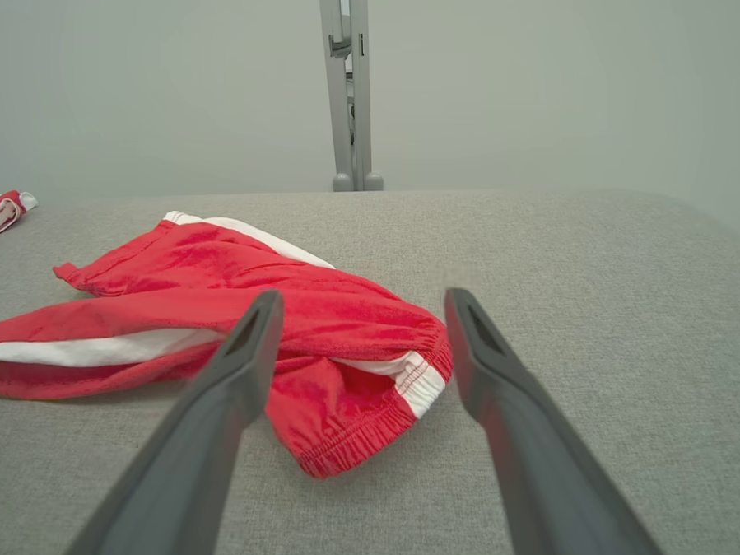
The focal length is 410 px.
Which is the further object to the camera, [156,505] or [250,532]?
[250,532]

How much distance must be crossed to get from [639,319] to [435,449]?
0.187 metres

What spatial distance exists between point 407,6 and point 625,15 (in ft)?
1.183

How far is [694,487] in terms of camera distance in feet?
0.705

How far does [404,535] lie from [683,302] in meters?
0.275

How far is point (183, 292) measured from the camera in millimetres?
254

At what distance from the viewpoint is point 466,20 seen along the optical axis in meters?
0.686

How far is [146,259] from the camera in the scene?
0.321 metres

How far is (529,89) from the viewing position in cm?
74.6

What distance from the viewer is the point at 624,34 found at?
0.685 meters

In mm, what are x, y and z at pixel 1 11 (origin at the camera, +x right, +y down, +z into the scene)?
(-691, -499, 684)

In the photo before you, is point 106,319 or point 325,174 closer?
point 106,319

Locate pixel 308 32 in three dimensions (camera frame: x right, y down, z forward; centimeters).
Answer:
(-11.0, -43.8, 70.9)

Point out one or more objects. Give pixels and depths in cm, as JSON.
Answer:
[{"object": "waistband", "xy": [403, 394], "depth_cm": 20.7}]

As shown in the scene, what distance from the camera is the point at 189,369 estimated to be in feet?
0.790

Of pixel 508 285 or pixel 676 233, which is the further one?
pixel 676 233

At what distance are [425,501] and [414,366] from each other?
70 mm

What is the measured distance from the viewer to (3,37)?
2.327 ft
